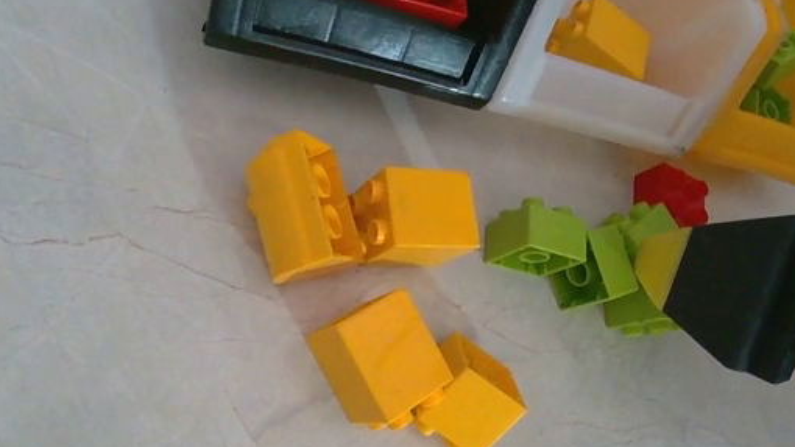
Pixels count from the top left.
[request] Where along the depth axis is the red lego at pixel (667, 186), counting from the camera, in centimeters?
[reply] ~31.9 cm.
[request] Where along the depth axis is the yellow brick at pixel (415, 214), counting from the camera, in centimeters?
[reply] ~23.0 cm.
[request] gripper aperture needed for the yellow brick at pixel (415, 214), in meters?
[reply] ~0.048 m.
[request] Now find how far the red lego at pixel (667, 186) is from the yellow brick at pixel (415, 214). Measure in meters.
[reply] ~0.169 m.
